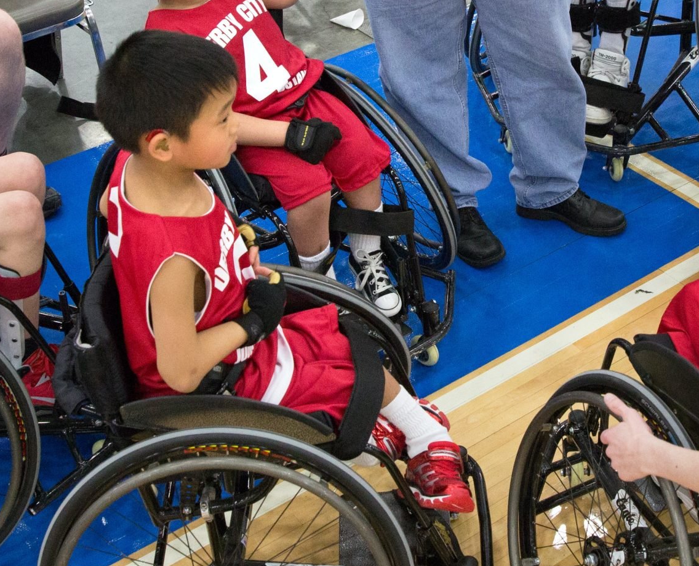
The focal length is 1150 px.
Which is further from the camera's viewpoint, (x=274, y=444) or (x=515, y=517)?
(x=515, y=517)

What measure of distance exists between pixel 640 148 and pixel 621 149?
0.06 meters

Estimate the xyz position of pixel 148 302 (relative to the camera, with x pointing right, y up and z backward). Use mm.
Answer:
(-298, -27, -1724)

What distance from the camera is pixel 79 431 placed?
88.6 inches

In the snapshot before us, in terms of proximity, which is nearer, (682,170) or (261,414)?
(261,414)

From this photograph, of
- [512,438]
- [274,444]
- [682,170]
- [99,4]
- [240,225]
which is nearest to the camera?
[274,444]

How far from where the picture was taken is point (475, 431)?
249cm

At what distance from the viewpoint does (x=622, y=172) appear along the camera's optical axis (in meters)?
3.20

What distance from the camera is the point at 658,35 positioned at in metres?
3.28

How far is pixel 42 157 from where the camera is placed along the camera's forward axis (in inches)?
135

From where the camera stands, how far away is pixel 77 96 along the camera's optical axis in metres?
3.74

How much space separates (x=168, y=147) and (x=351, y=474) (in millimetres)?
540

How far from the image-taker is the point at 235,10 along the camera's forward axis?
2304 millimetres

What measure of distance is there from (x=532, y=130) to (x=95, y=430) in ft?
4.39

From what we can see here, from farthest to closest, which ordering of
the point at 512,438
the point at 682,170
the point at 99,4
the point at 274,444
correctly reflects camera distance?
the point at 99,4, the point at 682,170, the point at 512,438, the point at 274,444

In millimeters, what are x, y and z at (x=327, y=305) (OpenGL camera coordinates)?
(-39, -36, -2051)

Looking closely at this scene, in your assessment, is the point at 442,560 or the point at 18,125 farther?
the point at 18,125

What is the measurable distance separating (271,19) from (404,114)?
523 millimetres

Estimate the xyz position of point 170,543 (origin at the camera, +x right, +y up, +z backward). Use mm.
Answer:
(-342, -489, -2267)

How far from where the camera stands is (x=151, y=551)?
2303 mm

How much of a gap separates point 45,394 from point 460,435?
0.86 m

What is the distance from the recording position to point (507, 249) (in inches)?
118

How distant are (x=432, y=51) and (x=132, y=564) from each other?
4.33 feet
